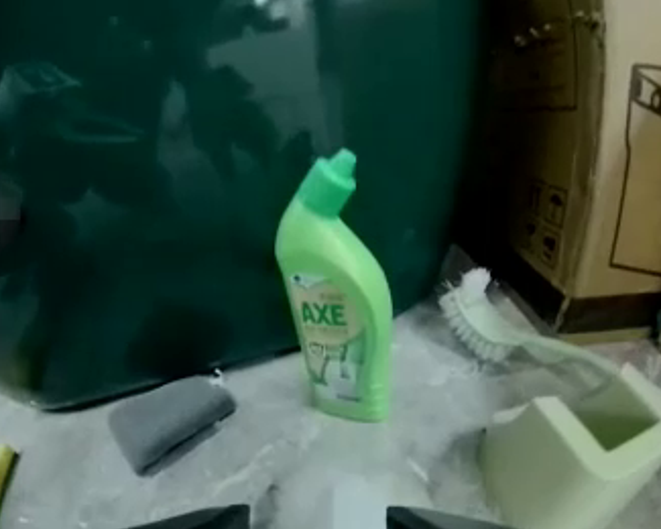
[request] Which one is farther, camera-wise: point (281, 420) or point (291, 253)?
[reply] point (281, 420)
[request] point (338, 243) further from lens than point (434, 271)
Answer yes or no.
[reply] No
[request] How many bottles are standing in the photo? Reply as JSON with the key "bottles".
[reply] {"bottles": 1}
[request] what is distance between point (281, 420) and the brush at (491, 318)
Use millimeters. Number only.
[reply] 261
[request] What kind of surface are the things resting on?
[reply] They are resting on a grey, marbled-looking surface.
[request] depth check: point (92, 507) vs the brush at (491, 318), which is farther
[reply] brush at (491, 318)
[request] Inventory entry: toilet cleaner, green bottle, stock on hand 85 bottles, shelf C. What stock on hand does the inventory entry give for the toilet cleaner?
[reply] The entry gives a stock on hand of 85 bottles.
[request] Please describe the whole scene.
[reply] A light green AXE bottle with a darker green cap stands on a grey surface in front of a glossy dark green panel. A folded grey cloth-like item lies to its left, and a pale brush and a pale green holder are to its right. A cardboard box stands behind them on the right.
